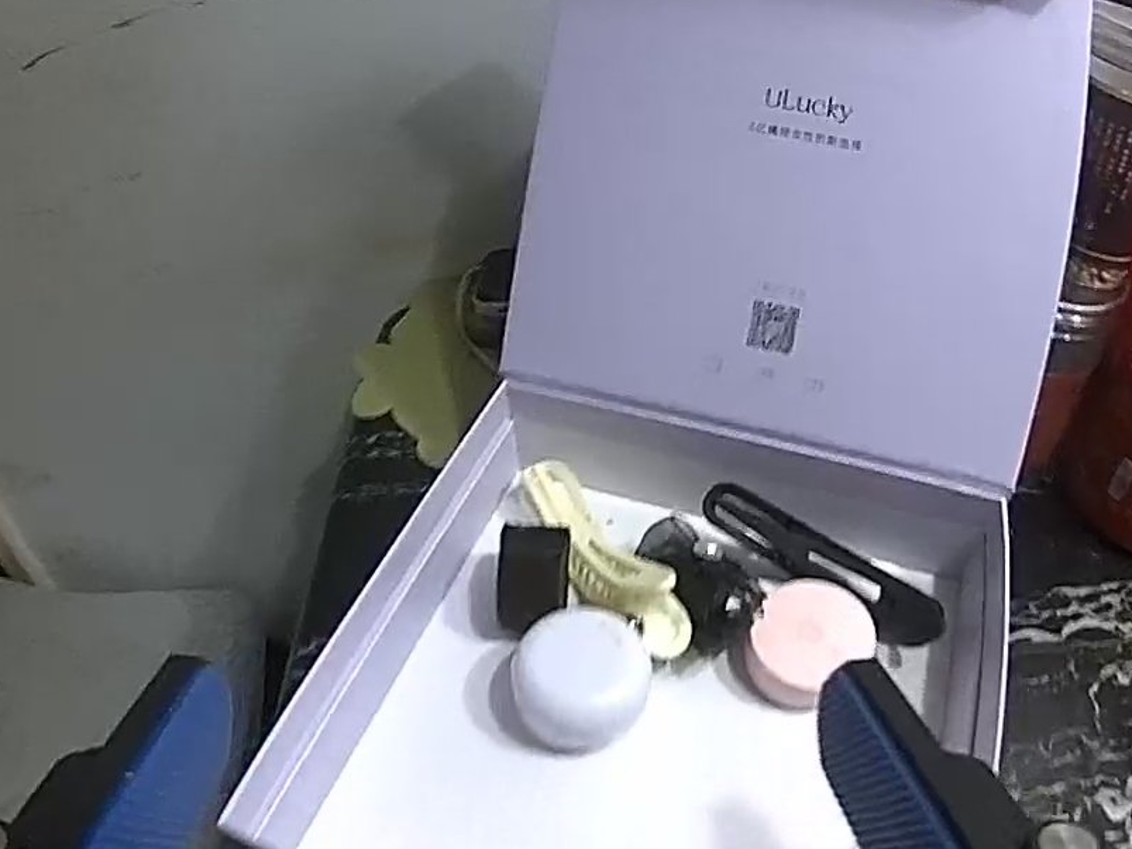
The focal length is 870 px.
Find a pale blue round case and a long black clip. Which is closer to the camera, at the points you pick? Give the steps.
Pale blue round case: pixel (578, 683), depth ≈ 29.5 cm
Long black clip: pixel (818, 556), depth ≈ 34.7 cm
Compare the depths: 29.5 < 34.7
Closer to the camera: pale blue round case
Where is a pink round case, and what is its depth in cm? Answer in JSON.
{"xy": [811, 640], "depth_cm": 31.2}
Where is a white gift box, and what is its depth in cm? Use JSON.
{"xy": [360, 718], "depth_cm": 31.3}
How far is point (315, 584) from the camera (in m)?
0.385
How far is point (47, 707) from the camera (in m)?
0.638
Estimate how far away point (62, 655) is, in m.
0.680
